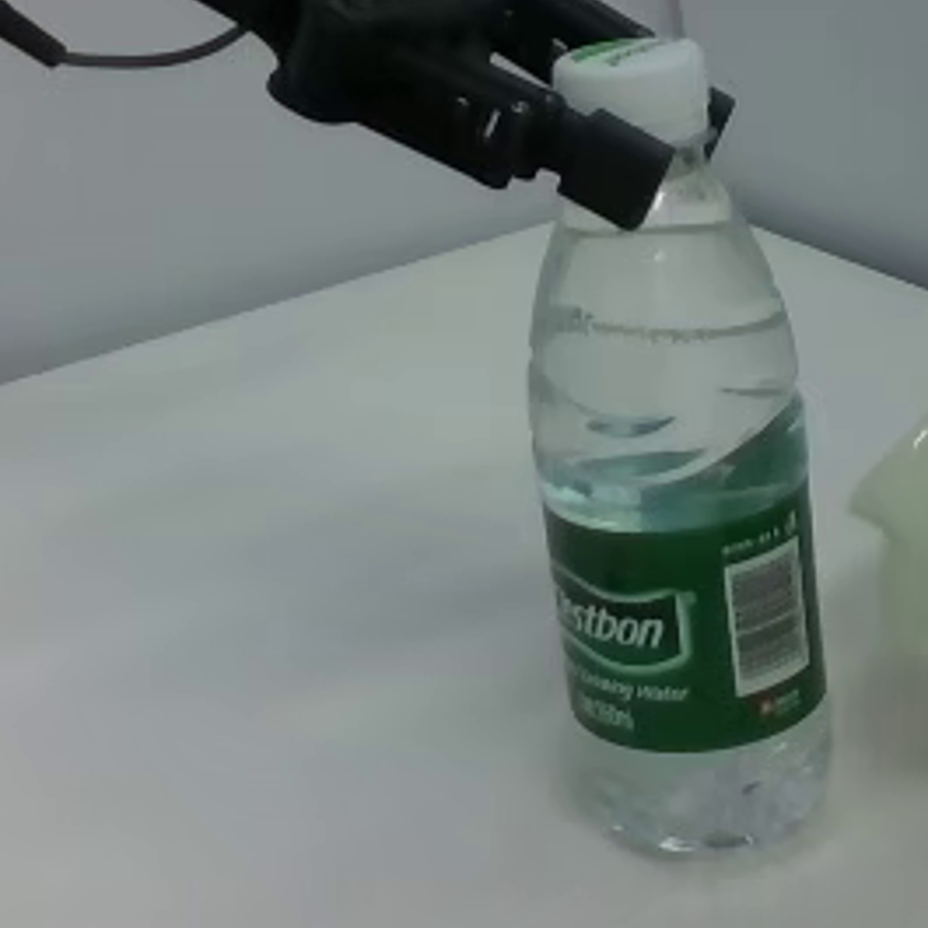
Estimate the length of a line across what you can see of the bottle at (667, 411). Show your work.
Real span ≈ 17.7 cm
Endpoints: (626, 42), (716, 849)
Span in the image = √((716 − 626)² + (849 − 42)²) = 812 px
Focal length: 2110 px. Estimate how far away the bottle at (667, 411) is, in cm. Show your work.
Distance from the camera = focal length × real span ÷ span in the image = 2110 × 17.7 ÷ 812 = 46.0 cm
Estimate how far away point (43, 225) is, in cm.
88.9
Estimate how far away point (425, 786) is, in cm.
53.3
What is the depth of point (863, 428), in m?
0.69
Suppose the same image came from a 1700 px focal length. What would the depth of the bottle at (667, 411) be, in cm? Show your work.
Distance from the camera = focal length × real span ÷ span in the image = 1700 × 17.7 ÷ 812 = 37.1 cm
